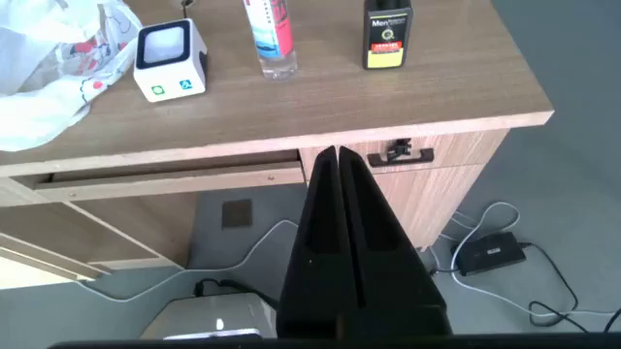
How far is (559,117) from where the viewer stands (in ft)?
4.460

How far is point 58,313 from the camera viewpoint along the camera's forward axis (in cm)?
108.5

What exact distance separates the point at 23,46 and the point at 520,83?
0.855 m

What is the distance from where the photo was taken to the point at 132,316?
1046 millimetres

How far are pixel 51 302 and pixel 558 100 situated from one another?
2198mm

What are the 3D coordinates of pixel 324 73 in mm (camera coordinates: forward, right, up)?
(514, 25, 158)

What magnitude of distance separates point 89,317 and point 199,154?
982mm

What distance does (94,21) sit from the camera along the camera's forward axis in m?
0.600

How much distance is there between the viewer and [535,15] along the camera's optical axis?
1742 millimetres

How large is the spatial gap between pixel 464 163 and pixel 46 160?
0.682 meters

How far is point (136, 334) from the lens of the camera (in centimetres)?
103.8

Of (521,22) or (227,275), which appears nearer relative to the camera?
(227,275)

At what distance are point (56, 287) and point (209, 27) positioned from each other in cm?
113.2

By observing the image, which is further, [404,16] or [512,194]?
[512,194]

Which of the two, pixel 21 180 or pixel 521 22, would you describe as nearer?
pixel 21 180

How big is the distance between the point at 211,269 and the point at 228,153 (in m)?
0.746

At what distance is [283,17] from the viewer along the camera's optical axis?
0.433 metres

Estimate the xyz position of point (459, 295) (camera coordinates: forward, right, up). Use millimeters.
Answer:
(1013, 486, -404)

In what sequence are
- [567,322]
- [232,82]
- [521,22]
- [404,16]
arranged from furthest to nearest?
[521,22], [567,322], [232,82], [404,16]

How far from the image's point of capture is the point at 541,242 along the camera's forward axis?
1087 millimetres

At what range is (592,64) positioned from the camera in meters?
1.504

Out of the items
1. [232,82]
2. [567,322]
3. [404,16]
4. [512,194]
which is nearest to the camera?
[404,16]

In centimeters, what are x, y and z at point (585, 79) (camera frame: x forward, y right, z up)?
(145.8, 128.5, 42.4)
